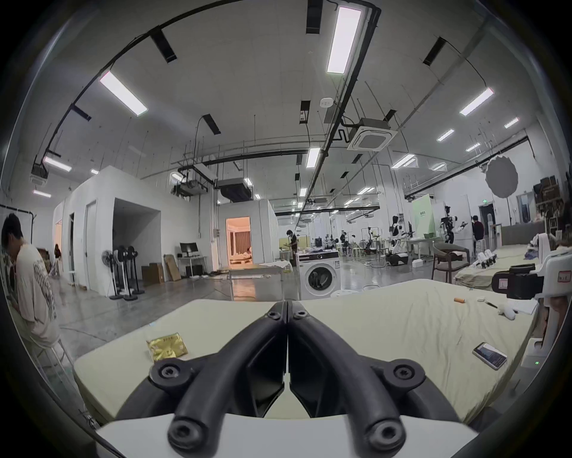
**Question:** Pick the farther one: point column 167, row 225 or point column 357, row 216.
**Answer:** point column 357, row 216

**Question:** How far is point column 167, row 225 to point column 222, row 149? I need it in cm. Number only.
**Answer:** 391

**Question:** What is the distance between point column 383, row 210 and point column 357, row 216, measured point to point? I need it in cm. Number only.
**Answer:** 174

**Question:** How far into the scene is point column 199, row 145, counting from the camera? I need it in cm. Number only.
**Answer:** 600

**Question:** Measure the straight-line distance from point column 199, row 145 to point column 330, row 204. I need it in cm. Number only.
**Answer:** 719

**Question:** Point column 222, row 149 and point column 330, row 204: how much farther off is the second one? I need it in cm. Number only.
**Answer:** 255

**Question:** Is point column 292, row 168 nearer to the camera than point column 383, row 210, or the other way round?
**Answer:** point column 383, row 210

